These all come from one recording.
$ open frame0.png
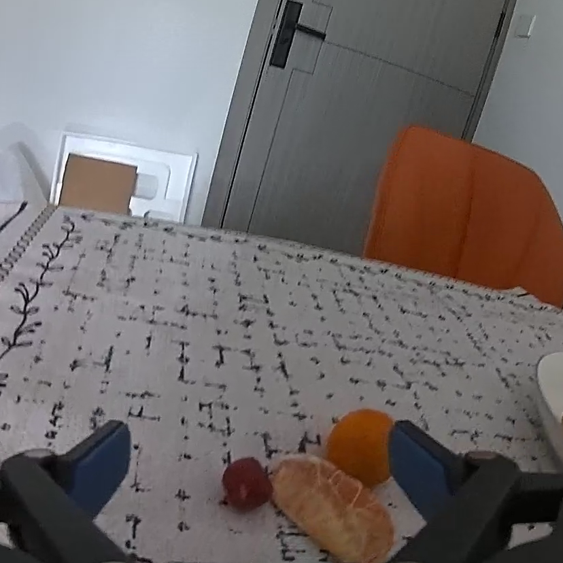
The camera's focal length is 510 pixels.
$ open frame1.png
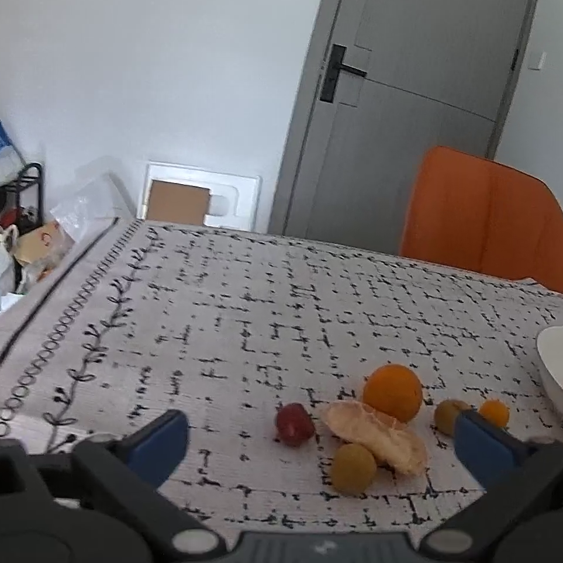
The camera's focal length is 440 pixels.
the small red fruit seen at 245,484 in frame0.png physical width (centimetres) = 2
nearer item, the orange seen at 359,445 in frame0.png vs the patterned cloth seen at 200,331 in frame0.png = orange
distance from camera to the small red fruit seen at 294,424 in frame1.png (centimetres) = 24
